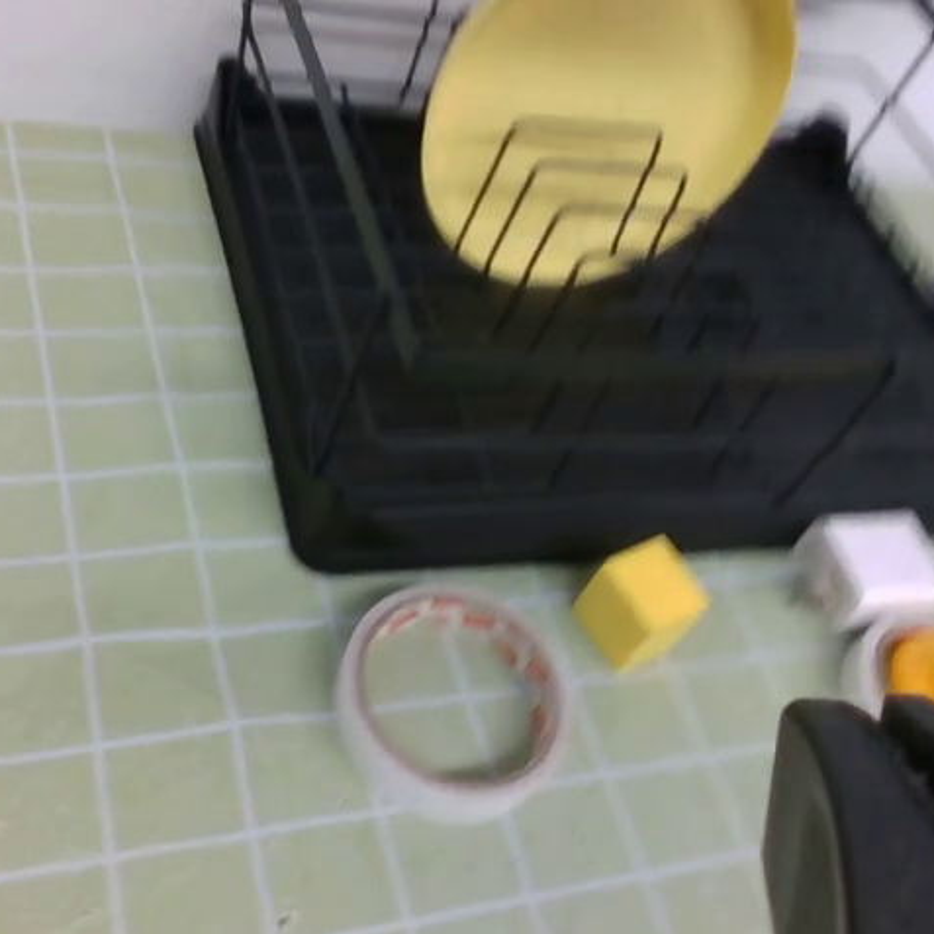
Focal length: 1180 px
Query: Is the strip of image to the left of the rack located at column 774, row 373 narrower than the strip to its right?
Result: no
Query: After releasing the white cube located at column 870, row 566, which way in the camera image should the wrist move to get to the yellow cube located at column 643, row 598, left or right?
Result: left
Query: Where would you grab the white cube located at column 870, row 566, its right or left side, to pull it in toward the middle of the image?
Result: left
